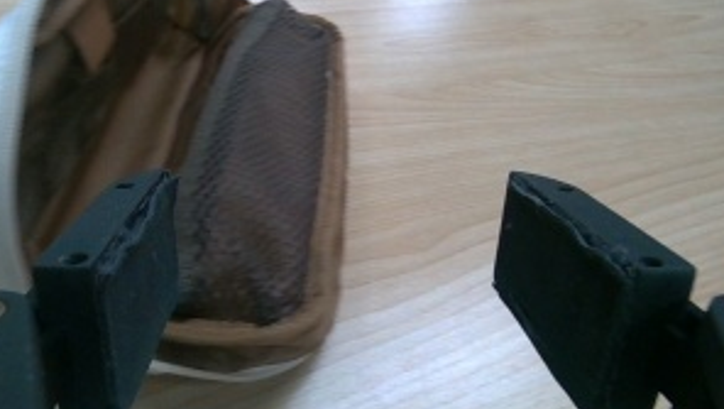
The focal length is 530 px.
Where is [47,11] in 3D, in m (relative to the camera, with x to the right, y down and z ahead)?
(-0.084, -0.052, 0.134)

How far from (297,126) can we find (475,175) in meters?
0.12

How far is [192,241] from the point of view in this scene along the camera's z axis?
174 millimetres

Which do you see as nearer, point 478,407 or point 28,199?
point 28,199

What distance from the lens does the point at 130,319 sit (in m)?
0.08

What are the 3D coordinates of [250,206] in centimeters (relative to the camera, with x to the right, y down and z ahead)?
(-4.0, 0.1, 18.9)

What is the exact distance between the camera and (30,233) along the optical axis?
13.5cm

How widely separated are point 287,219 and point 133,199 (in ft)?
0.35

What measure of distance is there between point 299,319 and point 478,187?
0.15 metres

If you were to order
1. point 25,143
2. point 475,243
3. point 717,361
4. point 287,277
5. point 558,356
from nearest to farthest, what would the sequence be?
point 717,361
point 558,356
point 25,143
point 287,277
point 475,243

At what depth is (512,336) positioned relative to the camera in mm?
235

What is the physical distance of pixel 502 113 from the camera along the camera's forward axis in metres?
0.35

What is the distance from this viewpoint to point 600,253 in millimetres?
82

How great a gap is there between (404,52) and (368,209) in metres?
0.16

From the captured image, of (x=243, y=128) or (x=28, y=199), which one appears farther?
(x=243, y=128)

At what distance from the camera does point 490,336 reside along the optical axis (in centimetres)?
23.2

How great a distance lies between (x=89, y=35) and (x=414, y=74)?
0.23 metres

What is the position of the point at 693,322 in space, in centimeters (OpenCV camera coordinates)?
(4.6, 1.7, 7.9)

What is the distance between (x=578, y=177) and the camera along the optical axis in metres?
0.32

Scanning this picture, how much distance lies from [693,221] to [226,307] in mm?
271

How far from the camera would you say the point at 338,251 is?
0.20m

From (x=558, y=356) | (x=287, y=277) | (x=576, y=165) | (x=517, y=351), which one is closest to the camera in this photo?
(x=558, y=356)

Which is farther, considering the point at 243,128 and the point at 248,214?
the point at 243,128
